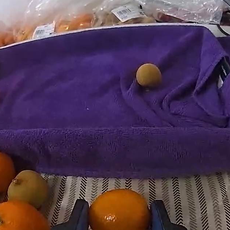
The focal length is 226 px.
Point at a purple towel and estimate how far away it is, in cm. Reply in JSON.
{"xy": [79, 105], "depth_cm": 21.0}
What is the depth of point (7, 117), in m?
0.217
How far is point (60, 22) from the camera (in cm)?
34.9
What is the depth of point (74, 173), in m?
0.156
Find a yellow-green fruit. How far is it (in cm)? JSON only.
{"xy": [27, 189], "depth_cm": 13.4}
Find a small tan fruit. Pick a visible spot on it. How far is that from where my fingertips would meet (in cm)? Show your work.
Where the fingertips would meet: at (121, 211), depth ≈ 12.9 cm
Small tan fruit: at (149, 76), depth ≈ 20.0 cm
Forward = object depth - fingertip depth = 20.0 - 12.9 = 7.1 cm
Right of the fingertips ≈ 2.7 cm
Down from the fingertips ≈ -10.4 cm
Distance = √(forward² + right² + down²) = √(7.1² + 2.7² + (-10.4)²) = 12.9 cm
